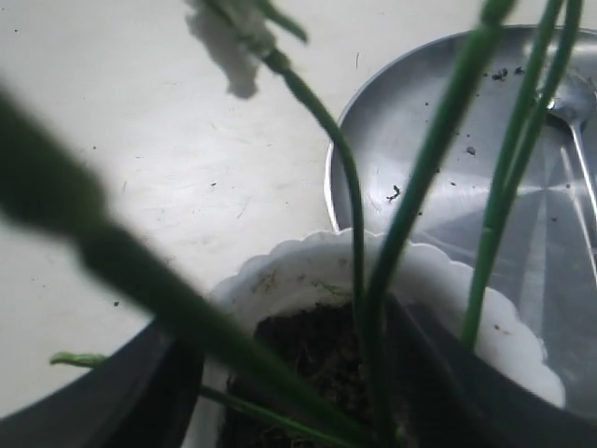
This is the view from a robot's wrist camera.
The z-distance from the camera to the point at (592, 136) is 284 millimetres.
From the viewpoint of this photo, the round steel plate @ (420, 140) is 301 millimetres away.
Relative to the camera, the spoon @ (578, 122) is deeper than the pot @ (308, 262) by 109 millimetres.
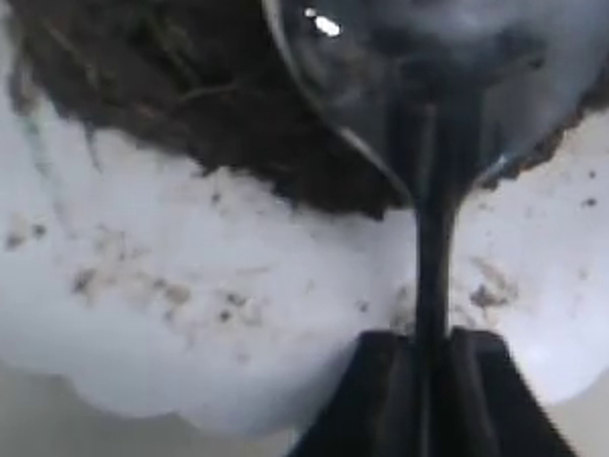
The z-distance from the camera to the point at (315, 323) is 126 millimetres.
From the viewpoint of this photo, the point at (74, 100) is 126 millimetres away.
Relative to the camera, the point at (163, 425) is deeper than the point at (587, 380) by 124 millimetres.
